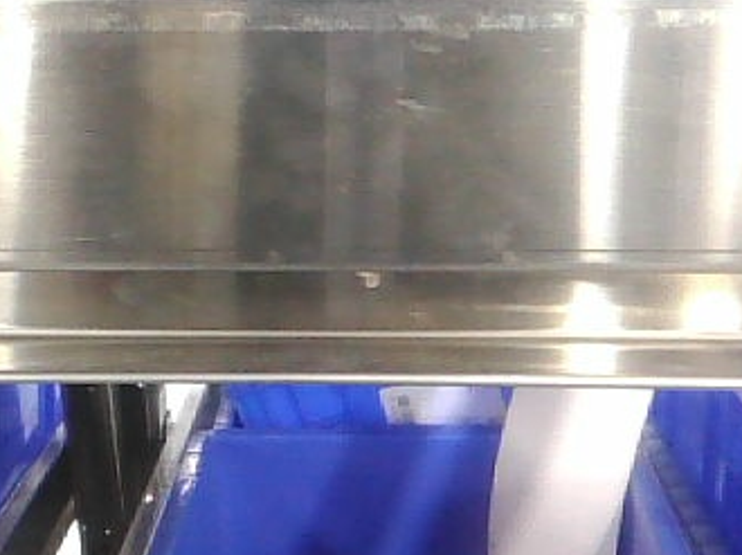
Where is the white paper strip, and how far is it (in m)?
(567, 457), 0.841 m
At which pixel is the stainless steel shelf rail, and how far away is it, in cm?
(716, 185), 26.5 cm
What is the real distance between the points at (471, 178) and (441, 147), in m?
0.011
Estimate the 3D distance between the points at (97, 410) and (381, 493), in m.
0.468
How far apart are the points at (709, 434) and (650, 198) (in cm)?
90.2
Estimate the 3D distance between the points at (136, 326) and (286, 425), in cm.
63.1
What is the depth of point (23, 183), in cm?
27.1
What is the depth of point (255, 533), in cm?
90.7
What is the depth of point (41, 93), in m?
0.265
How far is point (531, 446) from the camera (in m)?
0.862
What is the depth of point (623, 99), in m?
0.260
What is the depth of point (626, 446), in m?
0.820
